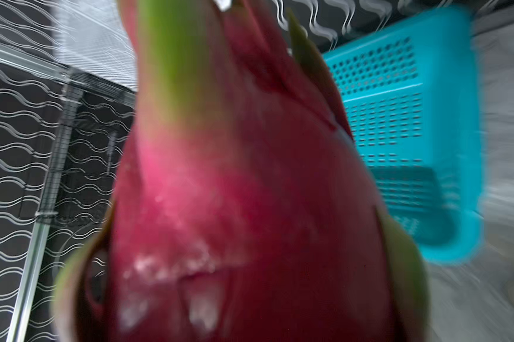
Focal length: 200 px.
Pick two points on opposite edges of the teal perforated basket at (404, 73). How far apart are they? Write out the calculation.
True span ≈ 26.6 cm
Opposite edges: (393, 25), (473, 252)
Span in the image = √((473 − 393)² + (252 − 25)²) = 241 px
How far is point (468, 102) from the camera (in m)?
0.199
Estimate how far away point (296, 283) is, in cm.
6.4
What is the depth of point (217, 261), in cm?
6.4
